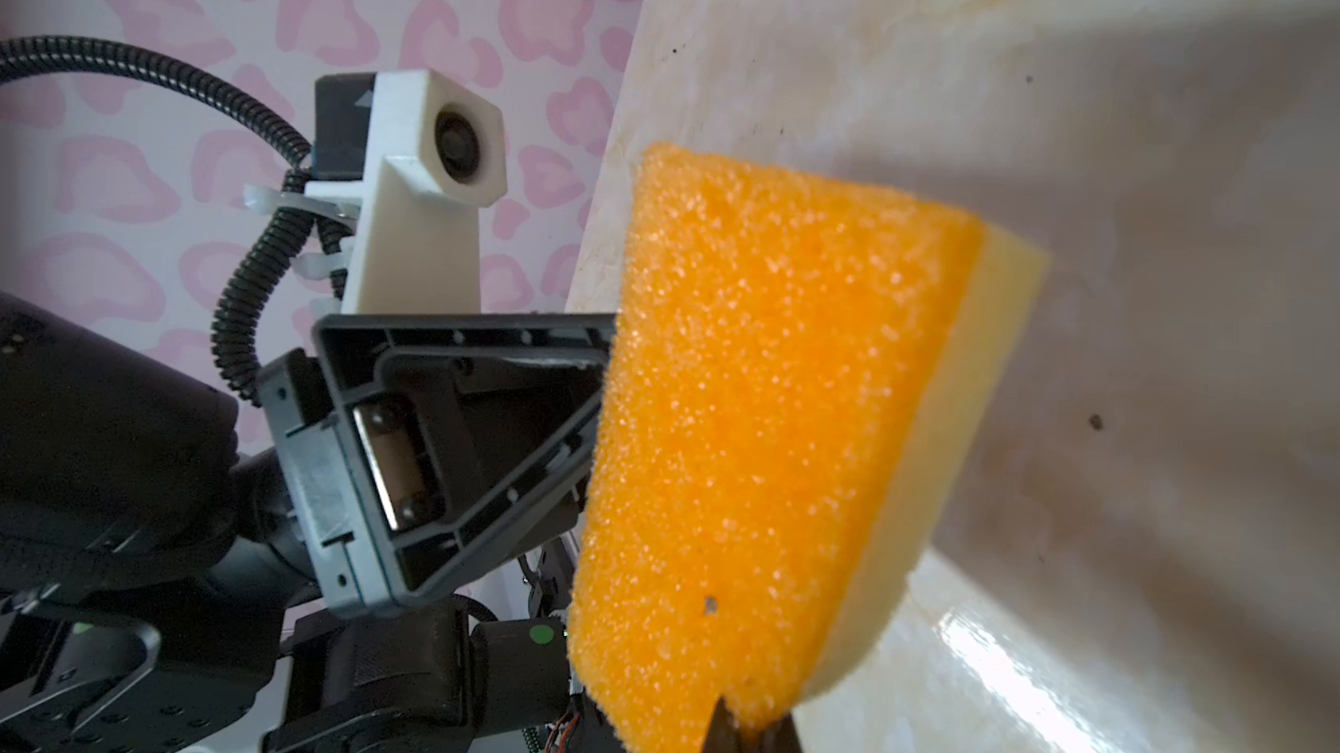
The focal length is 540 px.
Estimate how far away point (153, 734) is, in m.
0.191
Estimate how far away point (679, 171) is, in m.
0.090
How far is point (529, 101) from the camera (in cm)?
49.4
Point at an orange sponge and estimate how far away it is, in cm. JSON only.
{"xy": [822, 316], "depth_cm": 7.3}
